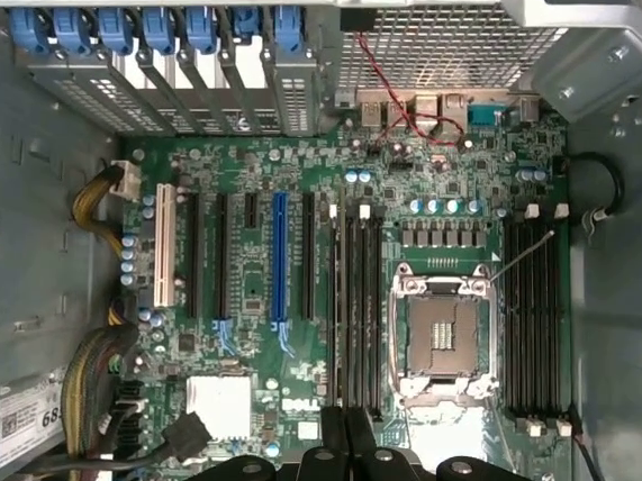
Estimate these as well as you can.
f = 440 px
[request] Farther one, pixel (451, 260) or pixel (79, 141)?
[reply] Pixel (451, 260).
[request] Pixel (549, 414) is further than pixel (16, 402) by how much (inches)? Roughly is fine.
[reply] 3 inches.
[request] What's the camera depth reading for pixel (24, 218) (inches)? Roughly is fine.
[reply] 9 inches.
